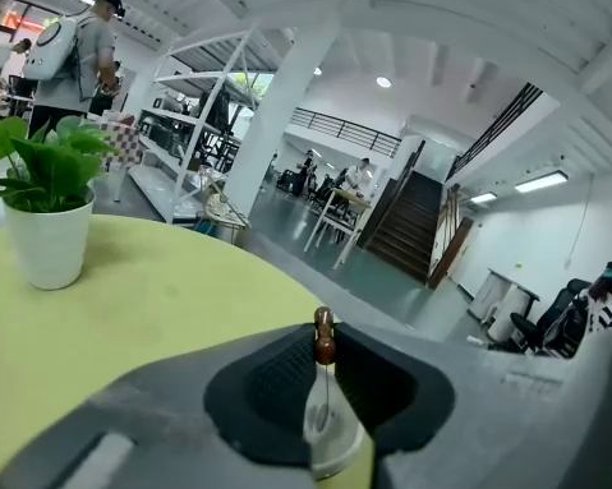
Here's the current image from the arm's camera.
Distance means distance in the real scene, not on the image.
[INFO] the point at (427, 107) → the point at (146, 249) length: 6.97 m
[INFO] range to the point at (417, 323): 1.52 m
[INFO] camera-nearest of the point at (306, 114) and the point at (427, 107): the point at (427, 107)
[INFO] the point at (153, 270) depth estimate: 0.24 m
[INFO] true distance the point at (274, 243) to the point at (417, 323): 1.49 m
